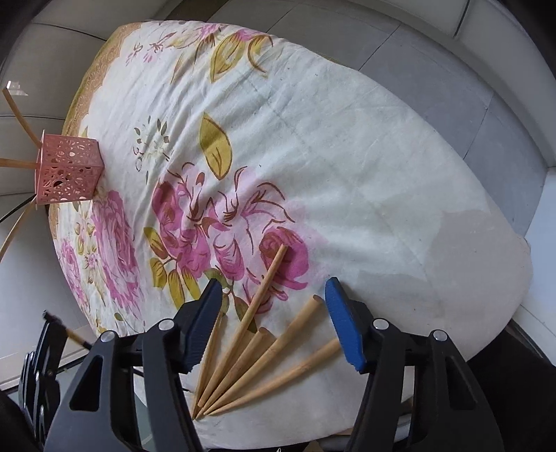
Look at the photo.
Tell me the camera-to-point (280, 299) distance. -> 5.3 in
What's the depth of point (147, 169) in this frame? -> 6.8 in
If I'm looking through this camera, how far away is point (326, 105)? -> 4.2 in
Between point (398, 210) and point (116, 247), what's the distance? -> 11.2 in
